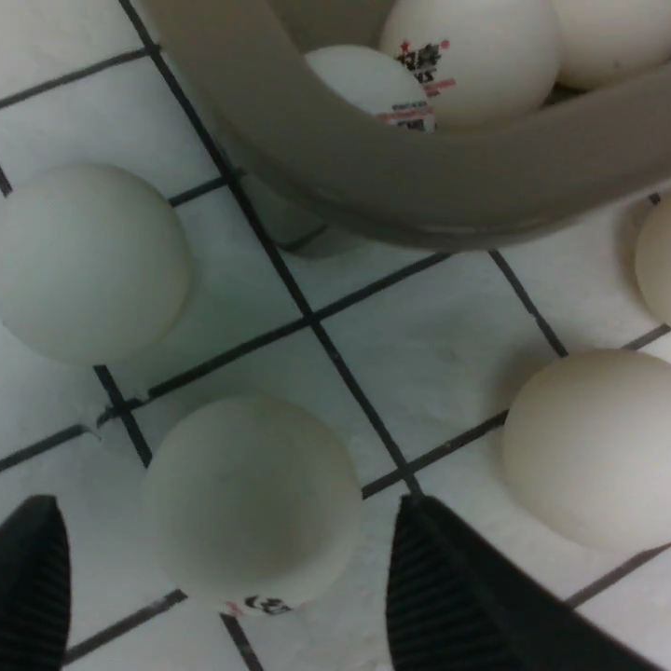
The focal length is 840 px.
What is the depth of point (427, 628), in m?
0.10
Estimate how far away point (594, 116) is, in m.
0.11
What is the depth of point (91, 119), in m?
0.20
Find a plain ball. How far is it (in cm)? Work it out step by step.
Pixel: (615, 434)
Edges: (598, 547), (631, 351)
Size in pixels = sqrt((631 - 598)^2 + (547 - 351)^2) = 199 px
True size ≈ 3.9 cm
Depth = focal length * true size / size in pixels = 840 * 3.9 / 199 = 16.5 cm
